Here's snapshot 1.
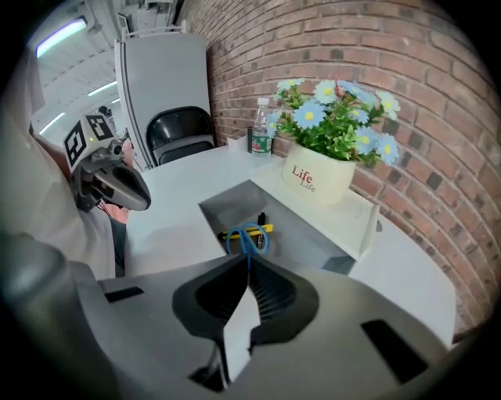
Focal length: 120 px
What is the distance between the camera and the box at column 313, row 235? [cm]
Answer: 18.3 cm
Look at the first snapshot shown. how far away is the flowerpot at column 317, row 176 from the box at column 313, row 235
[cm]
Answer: 10.0 cm
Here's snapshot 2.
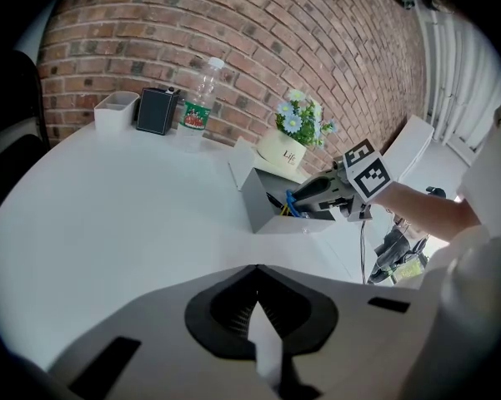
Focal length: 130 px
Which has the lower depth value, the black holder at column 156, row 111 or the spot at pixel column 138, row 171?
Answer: the spot at pixel column 138, row 171
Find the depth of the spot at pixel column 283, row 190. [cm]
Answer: 35.9 cm
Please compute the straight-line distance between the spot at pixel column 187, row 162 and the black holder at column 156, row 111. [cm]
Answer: 18.1 cm
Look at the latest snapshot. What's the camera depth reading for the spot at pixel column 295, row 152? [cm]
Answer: 29.4 cm
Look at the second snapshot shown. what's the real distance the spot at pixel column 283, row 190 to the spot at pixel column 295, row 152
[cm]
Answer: 11.4 cm
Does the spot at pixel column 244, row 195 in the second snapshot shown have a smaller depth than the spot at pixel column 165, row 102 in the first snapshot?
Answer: yes
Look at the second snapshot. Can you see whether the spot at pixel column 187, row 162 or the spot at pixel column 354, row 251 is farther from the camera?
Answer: the spot at pixel column 354, row 251
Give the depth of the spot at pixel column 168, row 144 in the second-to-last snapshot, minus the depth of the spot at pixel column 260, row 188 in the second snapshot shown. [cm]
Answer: 40.4 cm
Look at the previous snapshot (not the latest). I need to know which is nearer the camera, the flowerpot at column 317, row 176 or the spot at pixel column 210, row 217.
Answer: the flowerpot at column 317, row 176
